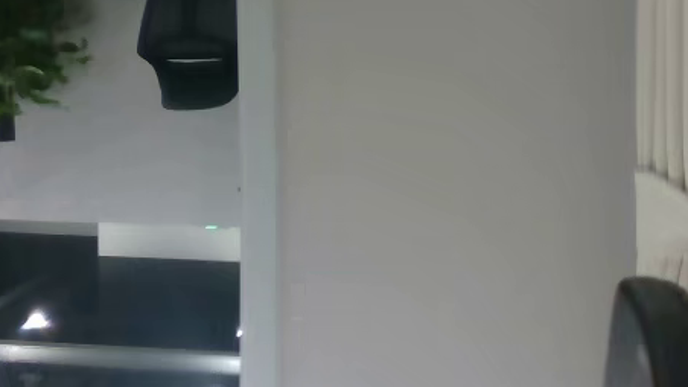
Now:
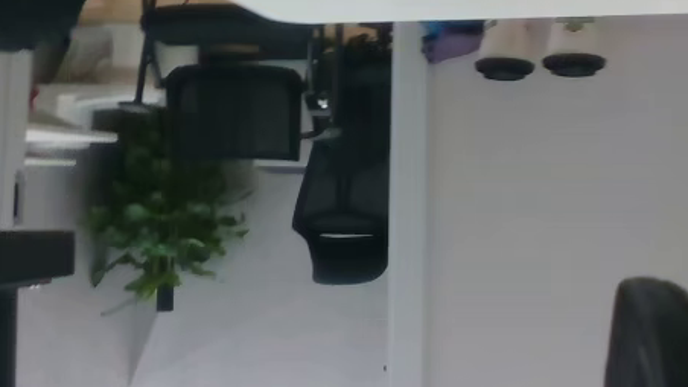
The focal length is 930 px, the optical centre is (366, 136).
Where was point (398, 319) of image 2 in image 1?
[249, 143]
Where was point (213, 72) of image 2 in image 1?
out of view
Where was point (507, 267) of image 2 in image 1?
[357, 88]
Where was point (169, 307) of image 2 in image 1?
[11, 136]
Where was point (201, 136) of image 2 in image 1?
out of view
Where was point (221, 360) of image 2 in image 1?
[71, 188]
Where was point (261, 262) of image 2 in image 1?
[106, 89]
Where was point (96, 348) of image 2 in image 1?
out of view
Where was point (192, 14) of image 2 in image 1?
out of view
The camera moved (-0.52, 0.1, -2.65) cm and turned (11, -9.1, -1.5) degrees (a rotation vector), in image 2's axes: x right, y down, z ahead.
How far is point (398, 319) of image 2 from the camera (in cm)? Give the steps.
Same point in image 1: (249, 143)
Lens distortion: small
Without the rotation = (249, 143) rotated by (-11, 9.1, 1.5) degrees = (394, 322)
Parallax in x = 394 − 398 = -4 px, too small to triangulate
Depth ≈ 164.0 cm
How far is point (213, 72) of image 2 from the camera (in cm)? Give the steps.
Same point in image 1: out of view, so can't triangulate
Depth ≈ 320.9 cm
